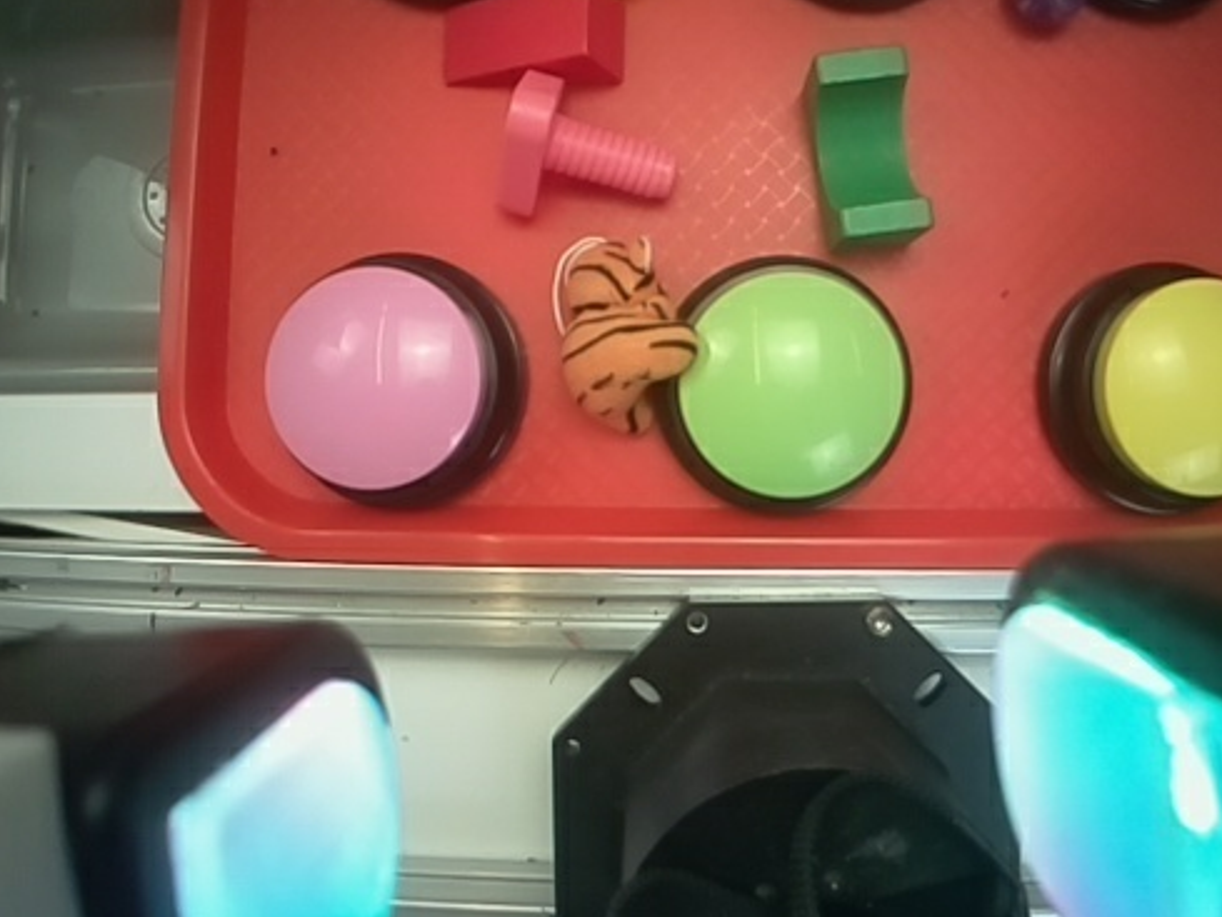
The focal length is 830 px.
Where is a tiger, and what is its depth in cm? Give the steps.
Pixel: (625, 336)
Opposite edges: (563, 361), (673, 306)
Apparent span = sqrt((673 - 563)^2 + (361 - 306)^2) = 123 px
Actual span: about 3.9 cm
Depth = focal length * actual span / apparent span = 830 * 3.9 / 123 = 26.3 cm
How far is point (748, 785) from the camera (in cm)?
18.8
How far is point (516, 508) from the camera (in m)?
0.281
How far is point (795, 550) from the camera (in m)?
0.271
